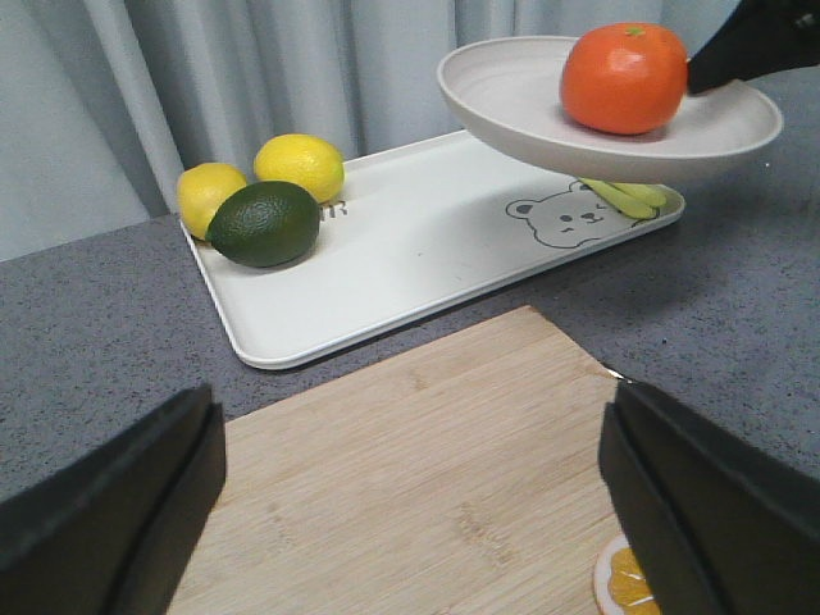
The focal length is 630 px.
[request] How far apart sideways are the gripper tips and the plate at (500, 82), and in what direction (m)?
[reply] 0.070m right
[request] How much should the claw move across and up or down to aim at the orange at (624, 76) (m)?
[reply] 0.122m right, 0.055m up
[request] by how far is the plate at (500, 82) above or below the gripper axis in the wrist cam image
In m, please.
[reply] 0.046m up
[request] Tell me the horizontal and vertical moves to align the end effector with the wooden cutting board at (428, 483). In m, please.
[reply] 0.011m right, 0.127m down
